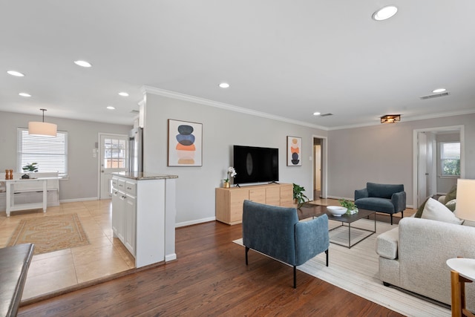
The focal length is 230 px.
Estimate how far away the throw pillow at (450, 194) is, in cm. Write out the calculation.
Edges: (456, 187), (444, 202)
Actual size: about 27.2 cm
Size in the image = sqrt((456 - 444)^2 + (202 - 187)^2) = 19 px
Depth = focal length * actual size / size in the image = 230 * 27.2 / 19 = 329.3 cm
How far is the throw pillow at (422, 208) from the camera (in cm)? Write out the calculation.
Edges: (427, 197), (416, 217)
Actual size: about 26.0 cm
Size in the image = sqrt((427 - 416)^2 + (217 - 197)^2) = 23 px
Depth = focal length * actual size / size in the image = 230 * 26.0 / 23 = 260.0 cm
